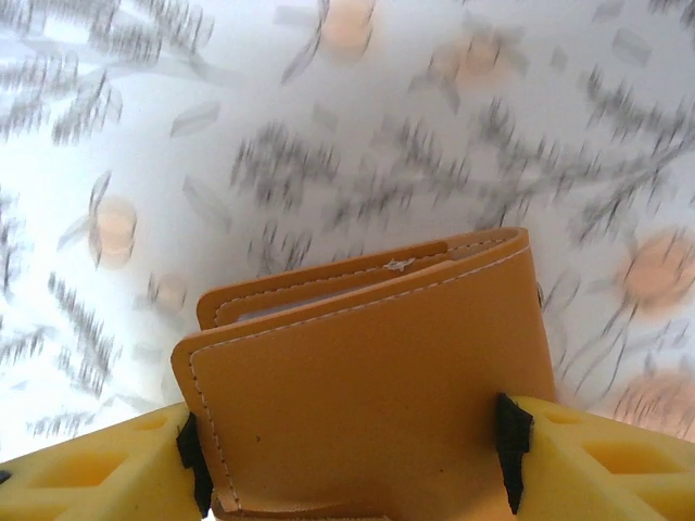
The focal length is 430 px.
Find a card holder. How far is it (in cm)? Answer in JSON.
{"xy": [369, 370], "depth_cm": 8.0}
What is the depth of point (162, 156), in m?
0.093
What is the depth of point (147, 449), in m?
0.069
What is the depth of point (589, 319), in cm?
10.3
